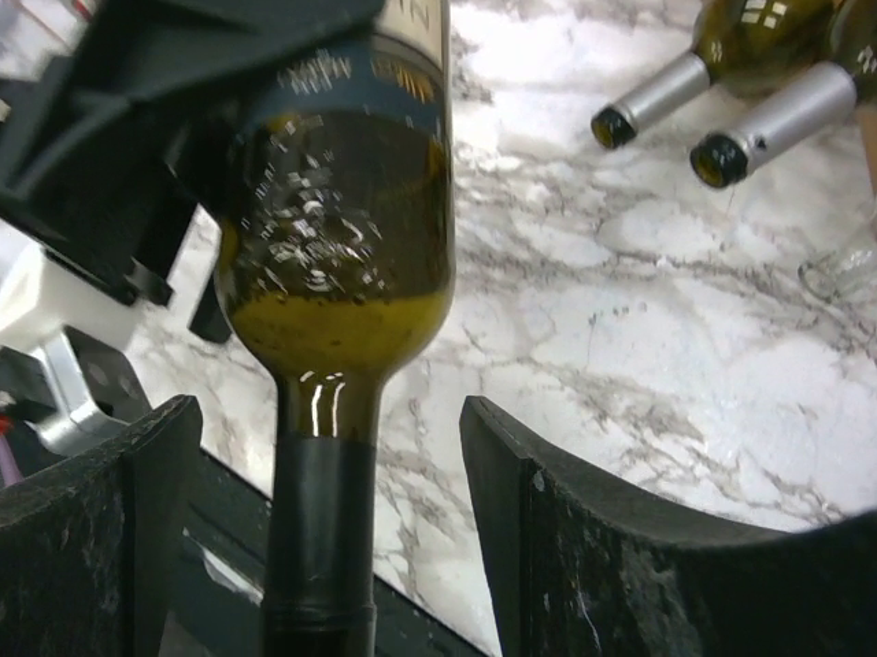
the olive-green embossed wine bottle at pixel x=336, y=260 forward separation from fingertips along the tool axis: 33mm
